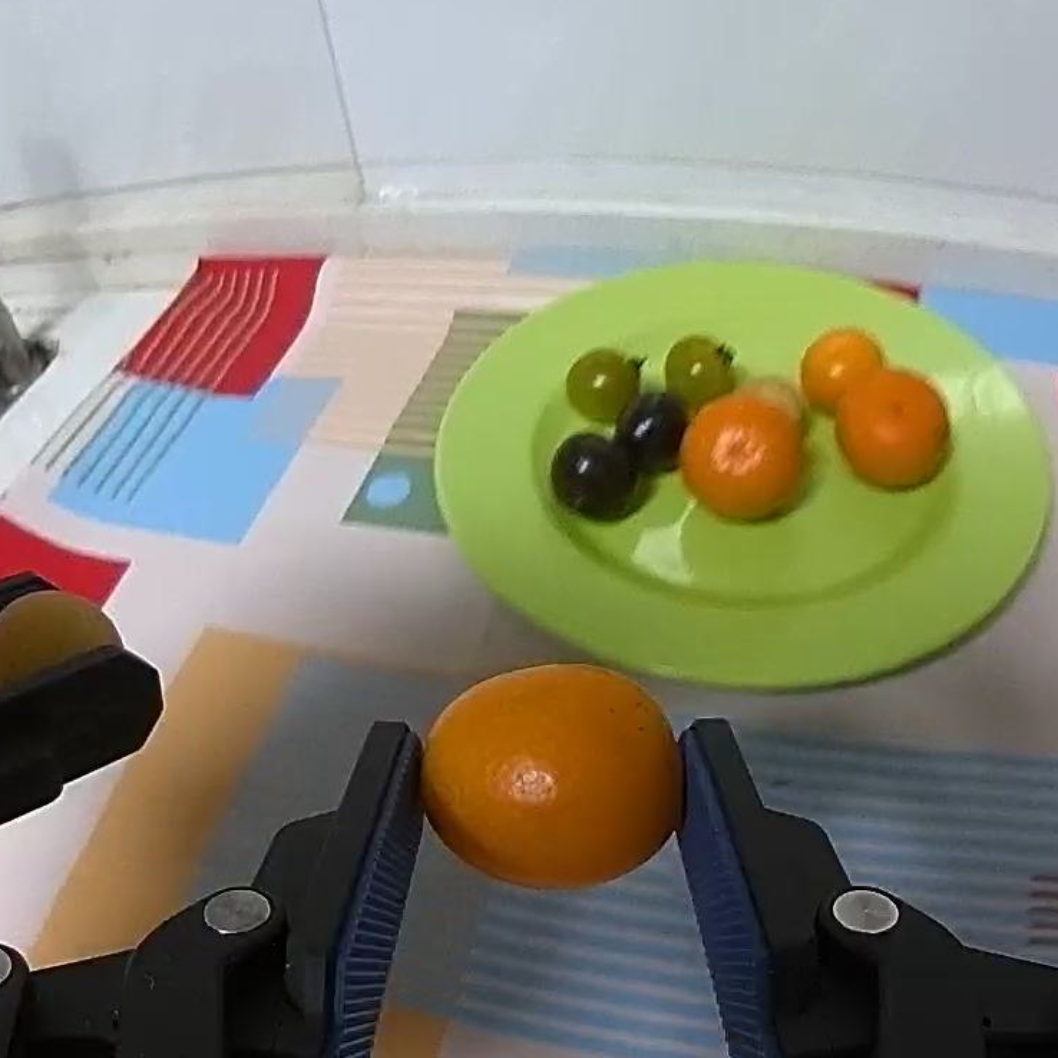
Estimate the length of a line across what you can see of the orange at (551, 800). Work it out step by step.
True size ≈ 2.8 cm
Opposite edges: (551, 665), (551, 888)
Size in the image = 888 - 665 = 223 px
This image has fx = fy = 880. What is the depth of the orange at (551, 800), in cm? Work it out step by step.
Distance = focal length · true size / size in the image = 880 · 2.8 / 223 = 11.0 cm
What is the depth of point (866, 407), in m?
0.280
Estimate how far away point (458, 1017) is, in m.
0.189
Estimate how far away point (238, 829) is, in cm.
23.2
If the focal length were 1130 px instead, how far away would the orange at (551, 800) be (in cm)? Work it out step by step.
Distance = focal length · true size / size in the image = 1130 · 2.8 / 223 = 14.2 cm
